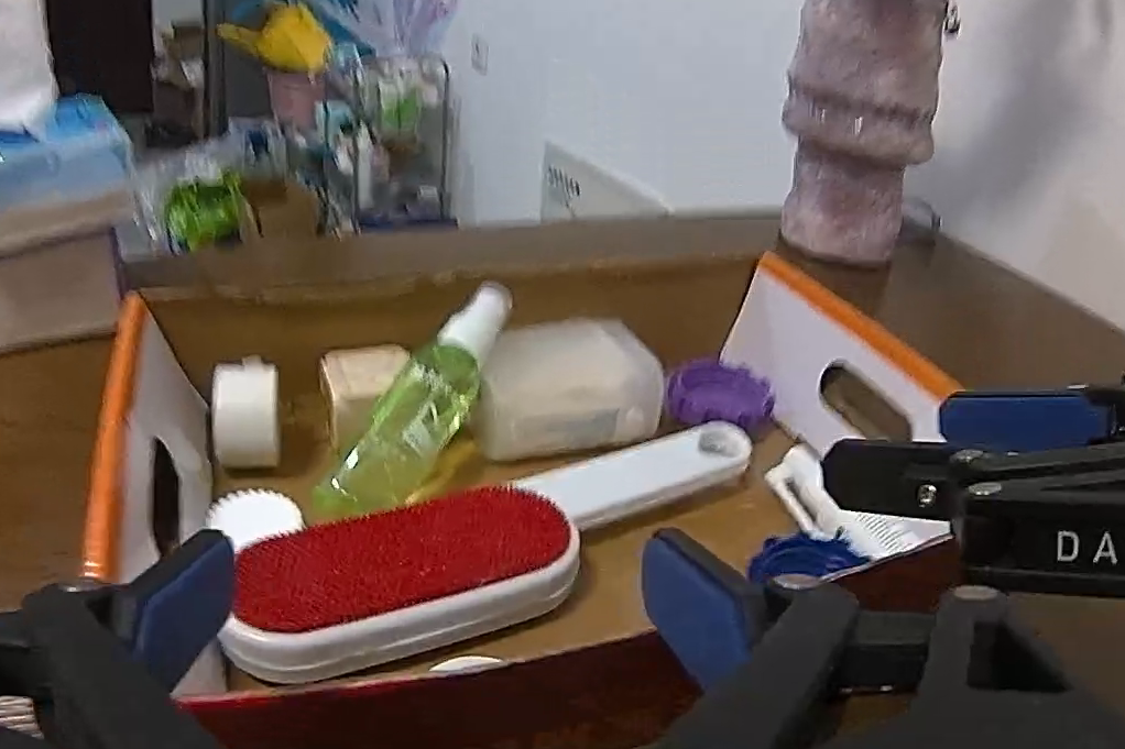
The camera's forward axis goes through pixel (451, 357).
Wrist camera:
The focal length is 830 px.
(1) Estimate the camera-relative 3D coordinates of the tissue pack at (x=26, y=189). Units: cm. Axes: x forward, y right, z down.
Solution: [40.2, -22.6, -8.3]
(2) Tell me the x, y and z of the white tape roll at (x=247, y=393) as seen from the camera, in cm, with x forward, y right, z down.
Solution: [33.1, -8.0, 2.1]
